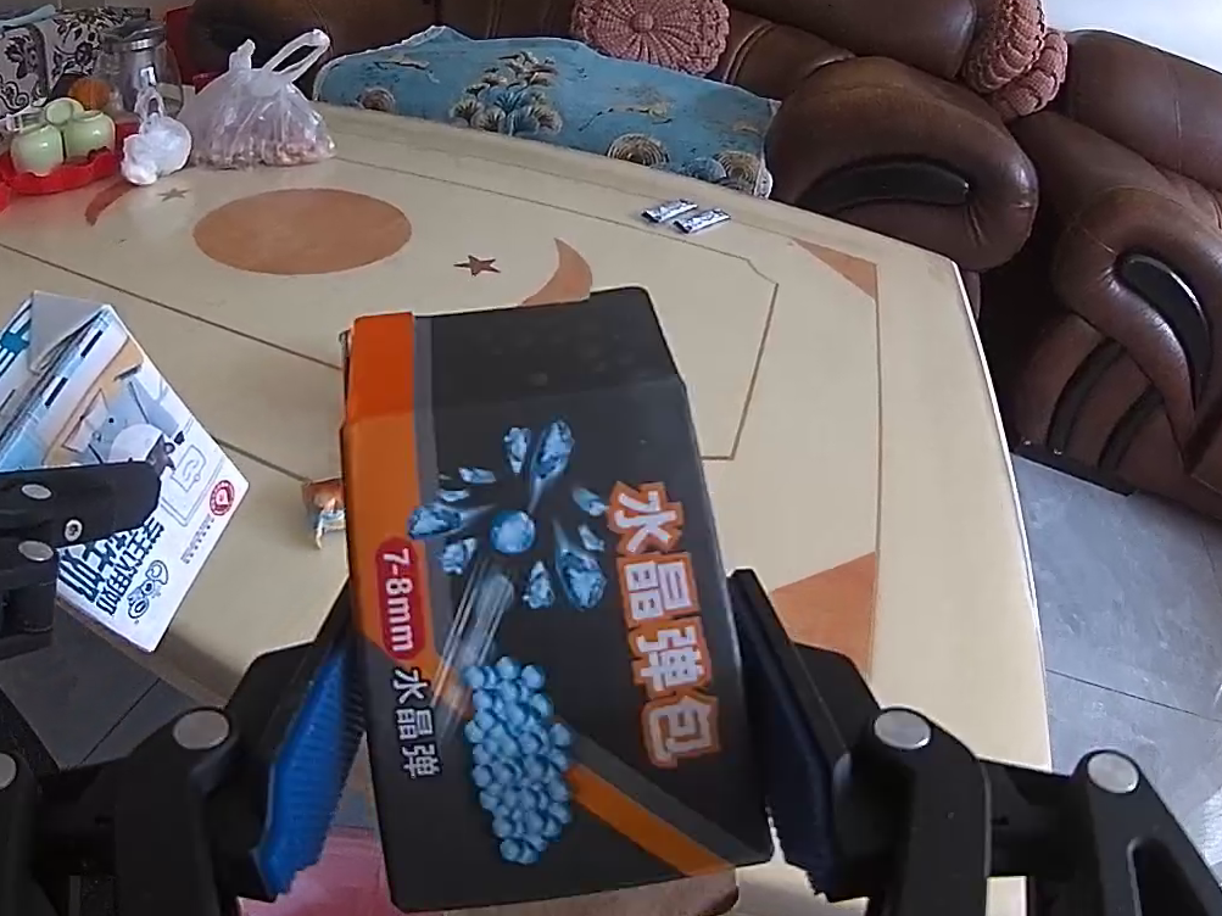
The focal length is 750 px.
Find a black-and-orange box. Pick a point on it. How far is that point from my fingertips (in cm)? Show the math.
Where the fingertips would meet: pixel (556, 605), depth ~ 12.9 cm
Black-and-orange box: pixel (523, 468), depth ~ 10.0 cm
Forward = object depth - fingertip depth = 10.0 - 12.9 = -2.9 cm
Right of the fingertips ~ -0.5 cm
Down from the fingertips ~ -2.7 cm
Total distance = sqrt(forward**2 + right**2 + down**2) = sqrt((-2.9)**2 + (-0.5)**2 + (-2.7)**2) = 4.0 cm
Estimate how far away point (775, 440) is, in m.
0.474
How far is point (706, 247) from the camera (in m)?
0.715
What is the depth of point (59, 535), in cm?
13.3
